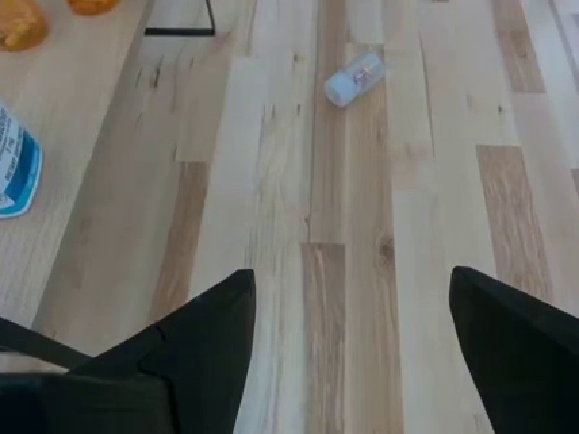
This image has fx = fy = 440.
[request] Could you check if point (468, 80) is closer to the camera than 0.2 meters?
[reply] nope
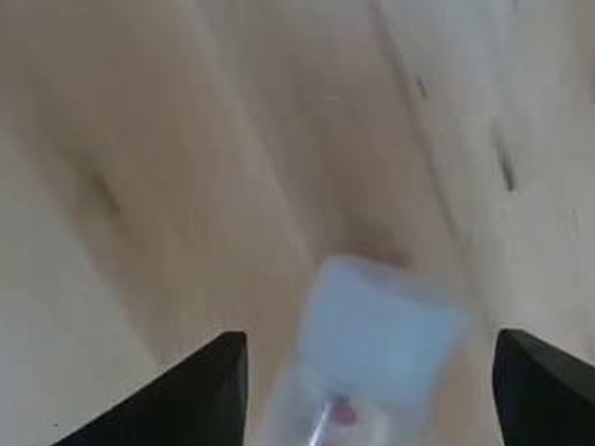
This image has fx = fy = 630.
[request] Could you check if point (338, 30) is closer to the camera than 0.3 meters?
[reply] yep
